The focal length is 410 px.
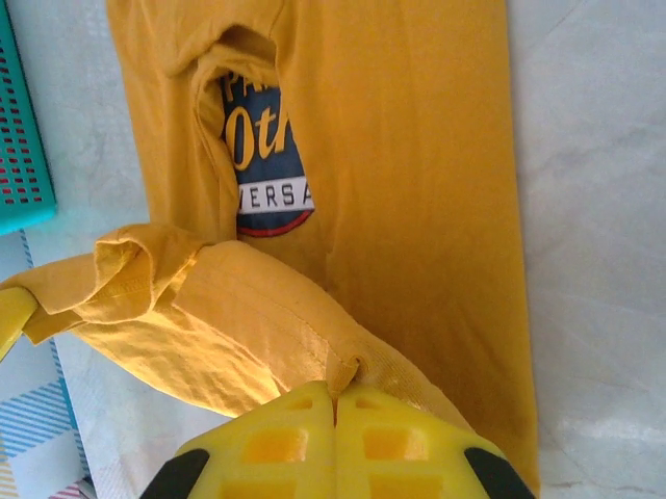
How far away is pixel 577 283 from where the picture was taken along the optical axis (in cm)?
14.6

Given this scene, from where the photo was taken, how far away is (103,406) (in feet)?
1.662

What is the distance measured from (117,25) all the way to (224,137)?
0.138 meters

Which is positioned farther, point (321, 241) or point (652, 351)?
point (321, 241)

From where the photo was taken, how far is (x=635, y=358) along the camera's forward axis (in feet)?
0.457

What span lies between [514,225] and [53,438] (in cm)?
78.6

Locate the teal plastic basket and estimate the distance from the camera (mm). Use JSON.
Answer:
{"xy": [21, 125], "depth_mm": 437}

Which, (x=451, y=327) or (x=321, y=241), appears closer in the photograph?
(x=451, y=327)

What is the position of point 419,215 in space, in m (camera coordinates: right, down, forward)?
(0.039, -0.015, 0.175)

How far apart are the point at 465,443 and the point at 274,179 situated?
0.612ft

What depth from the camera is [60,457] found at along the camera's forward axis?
66.4 cm

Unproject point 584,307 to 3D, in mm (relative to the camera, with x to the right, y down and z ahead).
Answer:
(92, 20, 146)

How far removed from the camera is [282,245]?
0.235 metres

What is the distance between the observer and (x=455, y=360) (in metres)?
0.177

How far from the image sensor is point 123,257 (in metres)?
0.190

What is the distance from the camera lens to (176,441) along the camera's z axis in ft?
1.275

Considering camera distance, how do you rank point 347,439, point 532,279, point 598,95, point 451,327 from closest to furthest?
1. point 347,439
2. point 598,95
3. point 532,279
4. point 451,327

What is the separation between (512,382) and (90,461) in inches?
25.74
